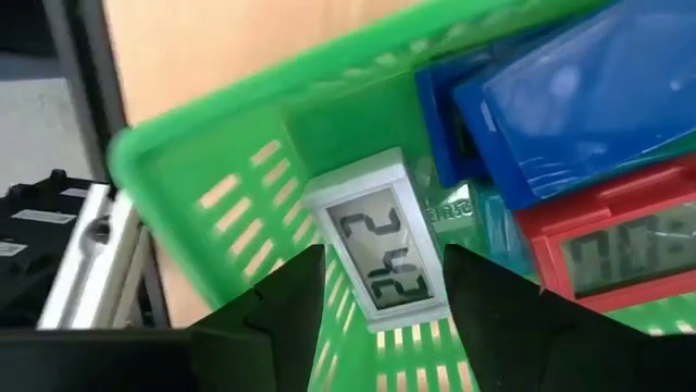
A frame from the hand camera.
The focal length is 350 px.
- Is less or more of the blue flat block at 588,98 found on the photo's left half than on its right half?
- less
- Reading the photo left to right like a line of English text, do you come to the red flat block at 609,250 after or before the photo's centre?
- after
